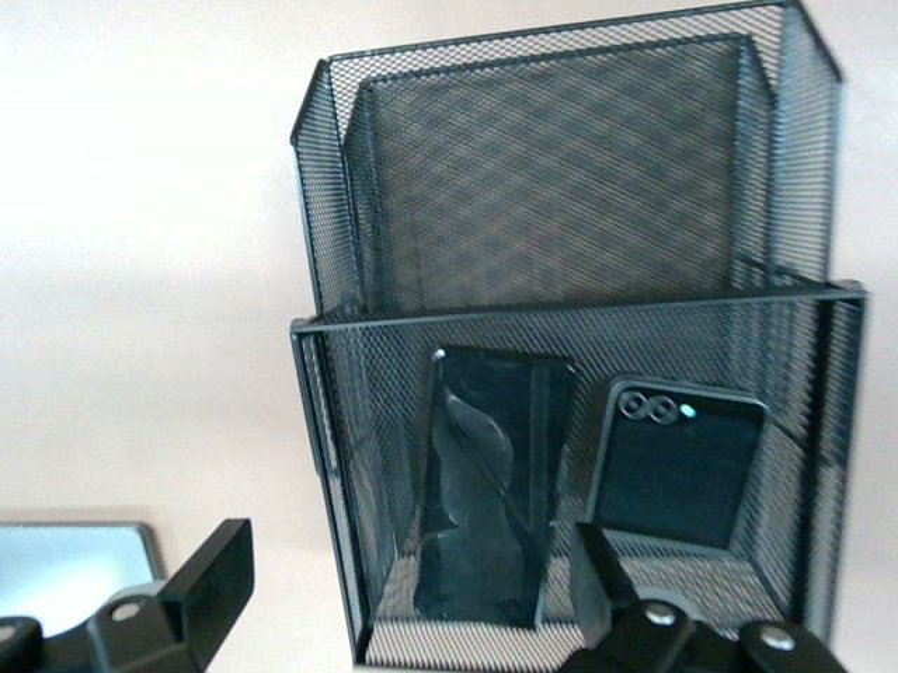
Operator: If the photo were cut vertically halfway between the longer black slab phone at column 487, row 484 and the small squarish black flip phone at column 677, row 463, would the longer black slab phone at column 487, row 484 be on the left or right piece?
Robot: left
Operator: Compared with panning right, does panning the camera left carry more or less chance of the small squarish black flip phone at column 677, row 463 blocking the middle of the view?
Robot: less
